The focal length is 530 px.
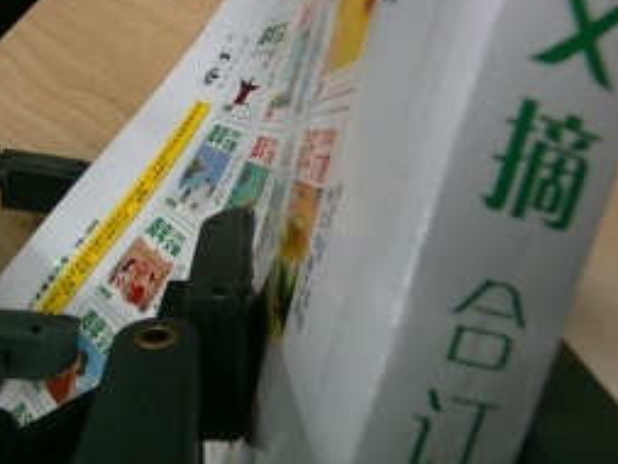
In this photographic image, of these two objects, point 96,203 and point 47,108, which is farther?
point 47,108

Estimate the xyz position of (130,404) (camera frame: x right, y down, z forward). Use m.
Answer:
(-0.021, 0.020, 0.060)

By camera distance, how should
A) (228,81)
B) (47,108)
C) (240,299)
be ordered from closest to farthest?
(240,299) < (228,81) < (47,108)

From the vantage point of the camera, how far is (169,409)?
0.197ft

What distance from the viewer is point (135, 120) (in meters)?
0.213

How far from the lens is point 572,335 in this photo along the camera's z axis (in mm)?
137

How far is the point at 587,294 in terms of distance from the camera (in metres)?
0.140

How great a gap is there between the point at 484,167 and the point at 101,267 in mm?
161

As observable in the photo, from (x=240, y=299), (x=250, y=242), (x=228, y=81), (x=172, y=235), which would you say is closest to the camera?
(x=240, y=299)

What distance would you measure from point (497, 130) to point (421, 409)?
0.088 ft

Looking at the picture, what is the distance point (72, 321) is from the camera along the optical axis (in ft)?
0.480

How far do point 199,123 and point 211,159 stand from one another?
21 millimetres

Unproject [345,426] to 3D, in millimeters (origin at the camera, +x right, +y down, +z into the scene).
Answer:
(3, 19, 52)

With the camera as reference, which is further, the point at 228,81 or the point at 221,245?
the point at 228,81

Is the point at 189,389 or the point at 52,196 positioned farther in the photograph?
the point at 52,196

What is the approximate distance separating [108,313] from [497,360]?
0.148 metres

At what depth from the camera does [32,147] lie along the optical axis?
0.817ft

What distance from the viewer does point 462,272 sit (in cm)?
5.0

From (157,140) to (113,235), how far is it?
1.68 inches

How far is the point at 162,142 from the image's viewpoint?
0.202 meters

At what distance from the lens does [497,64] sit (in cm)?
4.7

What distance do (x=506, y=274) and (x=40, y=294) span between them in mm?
177

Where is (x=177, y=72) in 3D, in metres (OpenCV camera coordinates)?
(-0.058, -0.070, 0.225)
